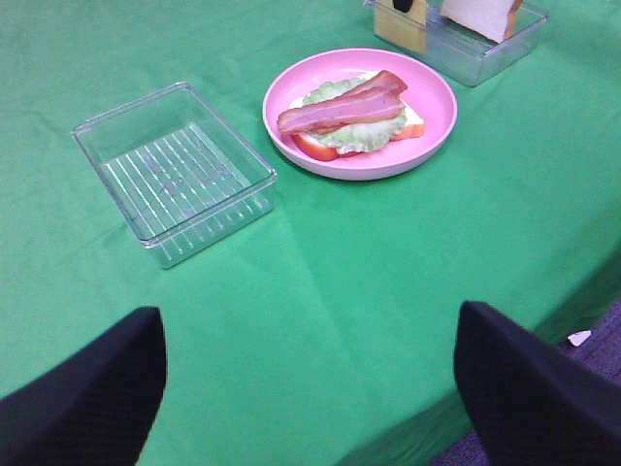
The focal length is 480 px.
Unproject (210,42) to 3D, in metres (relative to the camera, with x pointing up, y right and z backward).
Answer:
(0.239, -0.139, -0.679)

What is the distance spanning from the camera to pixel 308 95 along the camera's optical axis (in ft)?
1.790

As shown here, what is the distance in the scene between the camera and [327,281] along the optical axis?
1.362ft

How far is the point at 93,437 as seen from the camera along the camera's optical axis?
0.273 ft

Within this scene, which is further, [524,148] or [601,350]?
[601,350]

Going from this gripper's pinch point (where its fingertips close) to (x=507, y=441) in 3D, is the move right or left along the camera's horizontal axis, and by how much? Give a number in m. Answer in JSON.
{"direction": "right", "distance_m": 0.040}

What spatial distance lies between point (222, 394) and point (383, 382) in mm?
120

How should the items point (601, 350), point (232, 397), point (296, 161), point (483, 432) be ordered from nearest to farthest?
point (483, 432), point (232, 397), point (296, 161), point (601, 350)

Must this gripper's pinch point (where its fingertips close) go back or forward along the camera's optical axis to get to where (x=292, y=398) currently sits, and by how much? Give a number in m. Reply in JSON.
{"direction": "forward", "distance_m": 0.232}

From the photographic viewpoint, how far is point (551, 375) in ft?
0.274

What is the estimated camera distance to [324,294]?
0.407 metres

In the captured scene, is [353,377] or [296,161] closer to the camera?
[353,377]

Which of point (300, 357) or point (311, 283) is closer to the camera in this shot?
point (300, 357)

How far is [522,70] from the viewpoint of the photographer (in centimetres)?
59.9

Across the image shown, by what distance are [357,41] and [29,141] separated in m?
0.431

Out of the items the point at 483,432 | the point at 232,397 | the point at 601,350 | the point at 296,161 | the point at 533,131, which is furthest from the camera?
the point at 601,350

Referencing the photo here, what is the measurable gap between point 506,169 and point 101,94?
49.0cm

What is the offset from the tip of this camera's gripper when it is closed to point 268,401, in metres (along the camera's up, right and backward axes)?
(-0.107, -0.029, -0.231)

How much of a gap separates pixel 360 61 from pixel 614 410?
559mm

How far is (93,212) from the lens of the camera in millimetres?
480

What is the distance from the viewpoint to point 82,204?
1.602 feet

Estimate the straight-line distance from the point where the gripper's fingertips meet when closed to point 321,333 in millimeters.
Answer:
272

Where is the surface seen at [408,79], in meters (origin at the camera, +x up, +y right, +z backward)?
(0.157, 0.118, -0.571)

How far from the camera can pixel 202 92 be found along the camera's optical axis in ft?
1.976

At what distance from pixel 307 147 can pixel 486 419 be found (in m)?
0.417

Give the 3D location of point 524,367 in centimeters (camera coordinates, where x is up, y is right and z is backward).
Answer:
(-2.9, 4.0, -8.9)

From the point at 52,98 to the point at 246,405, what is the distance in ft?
1.553
